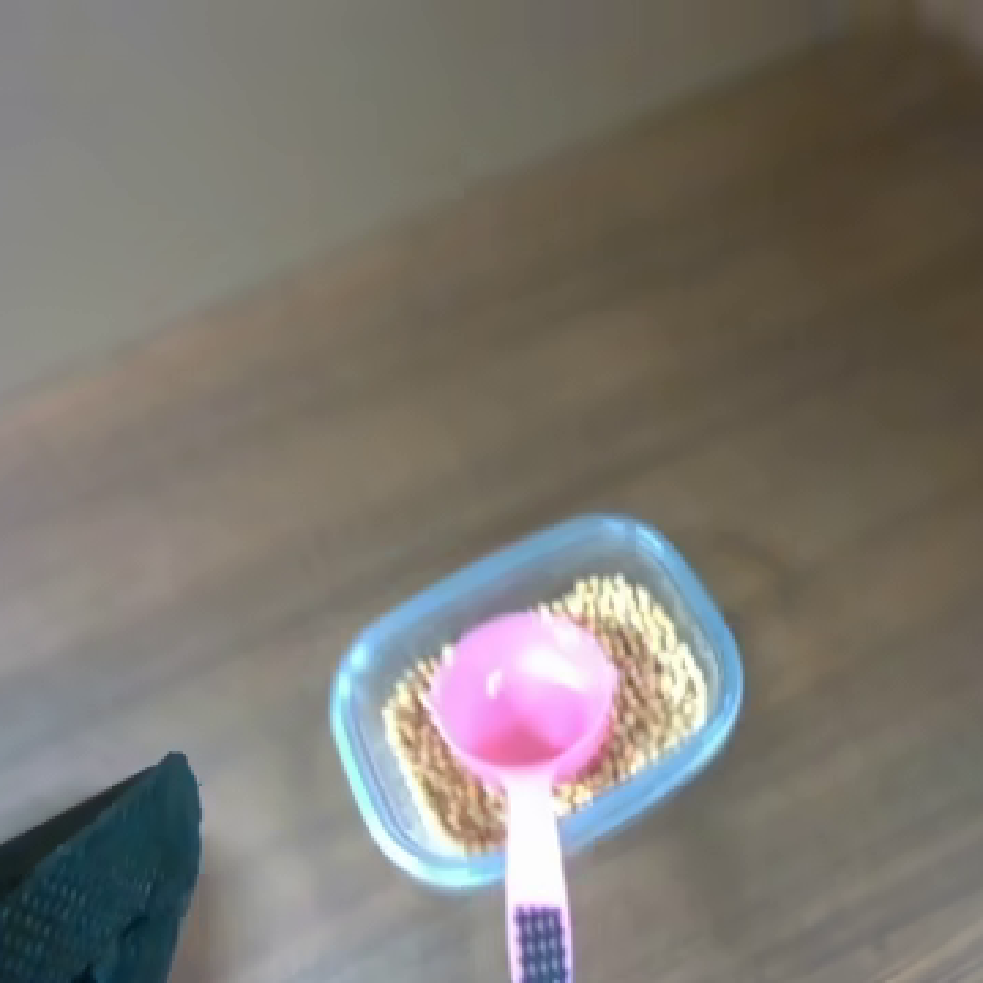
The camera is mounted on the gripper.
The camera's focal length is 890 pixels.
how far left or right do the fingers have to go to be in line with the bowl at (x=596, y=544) My estimate is 1.5 cm left.
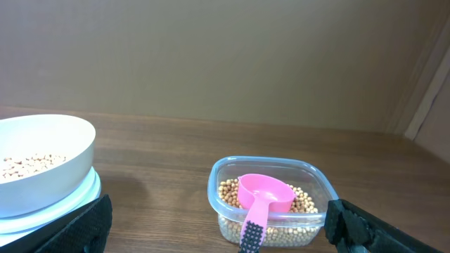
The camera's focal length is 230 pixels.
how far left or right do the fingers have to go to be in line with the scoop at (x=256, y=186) My estimate is 4.7 cm right.
